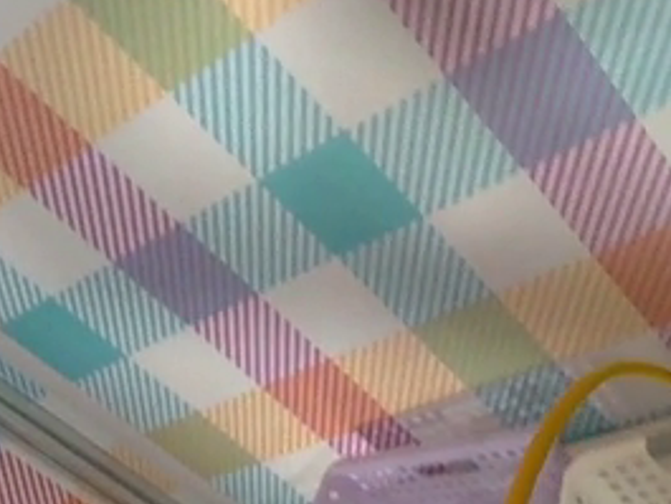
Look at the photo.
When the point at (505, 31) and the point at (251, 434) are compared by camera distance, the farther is the point at (251, 434).
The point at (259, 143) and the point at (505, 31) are 200 mm apart.
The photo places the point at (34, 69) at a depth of 719 mm.
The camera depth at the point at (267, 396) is 922 mm.
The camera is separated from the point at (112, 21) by 672 mm.
